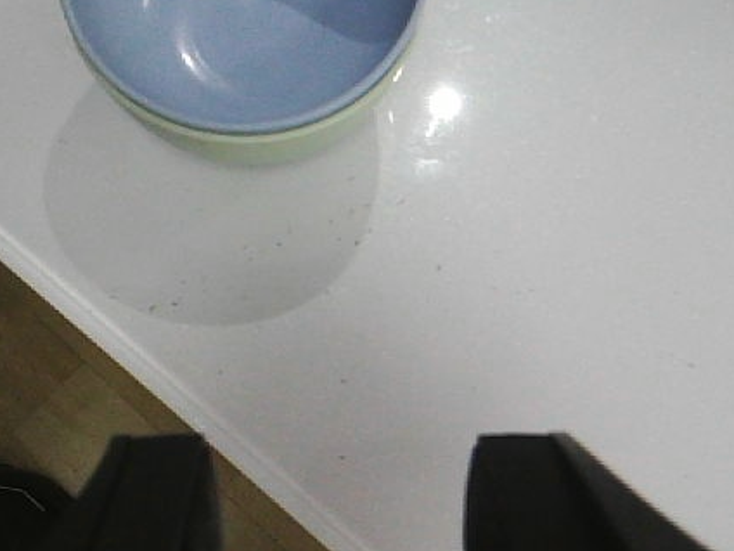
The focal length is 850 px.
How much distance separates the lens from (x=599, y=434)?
329 millimetres

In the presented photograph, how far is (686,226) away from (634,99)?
0.06 meters

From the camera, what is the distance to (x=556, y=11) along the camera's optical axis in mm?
399

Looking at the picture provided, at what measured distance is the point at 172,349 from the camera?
32.7 cm

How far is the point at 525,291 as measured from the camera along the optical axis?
0.35 meters

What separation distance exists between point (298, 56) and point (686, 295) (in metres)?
0.19

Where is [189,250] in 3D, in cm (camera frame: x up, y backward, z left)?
(1.0, -34.3, 7.2)

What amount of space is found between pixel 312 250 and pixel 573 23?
6.50 inches

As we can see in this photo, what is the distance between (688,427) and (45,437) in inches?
37.49

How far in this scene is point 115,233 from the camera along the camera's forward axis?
34.3 cm

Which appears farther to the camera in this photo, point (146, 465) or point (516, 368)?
point (516, 368)

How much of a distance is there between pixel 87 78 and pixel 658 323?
0.856ft

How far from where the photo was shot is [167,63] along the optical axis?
348 millimetres

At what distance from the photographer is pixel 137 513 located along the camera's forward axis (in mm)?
92

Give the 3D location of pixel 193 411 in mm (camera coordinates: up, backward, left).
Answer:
(-51, -320, 66)

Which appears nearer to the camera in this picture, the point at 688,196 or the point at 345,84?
the point at 345,84

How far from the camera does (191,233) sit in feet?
1.13

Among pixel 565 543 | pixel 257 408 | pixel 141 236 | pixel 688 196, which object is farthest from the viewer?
pixel 688 196

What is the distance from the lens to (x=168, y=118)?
0.967ft

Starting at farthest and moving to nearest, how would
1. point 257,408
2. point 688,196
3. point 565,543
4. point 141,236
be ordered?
point 688,196
point 141,236
point 257,408
point 565,543

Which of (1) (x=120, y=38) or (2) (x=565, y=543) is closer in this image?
(2) (x=565, y=543)

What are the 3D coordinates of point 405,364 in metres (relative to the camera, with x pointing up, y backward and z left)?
(-0.035, -0.332, -0.015)

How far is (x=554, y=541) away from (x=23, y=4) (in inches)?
14.55
